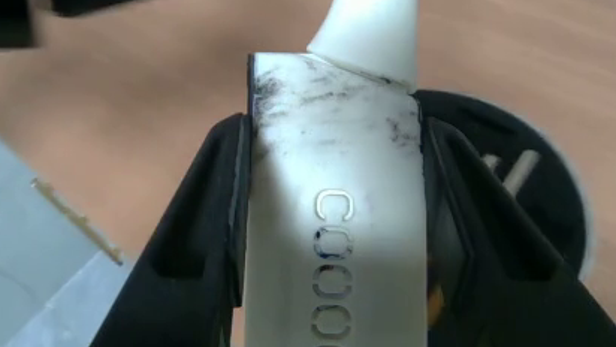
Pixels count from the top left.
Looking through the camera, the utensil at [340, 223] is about 11.9cm away.
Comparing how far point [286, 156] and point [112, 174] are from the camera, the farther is point [112, 174].
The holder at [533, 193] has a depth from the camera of 23.6cm.
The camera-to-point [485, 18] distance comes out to 59.1cm.
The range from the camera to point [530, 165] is 24.4cm.
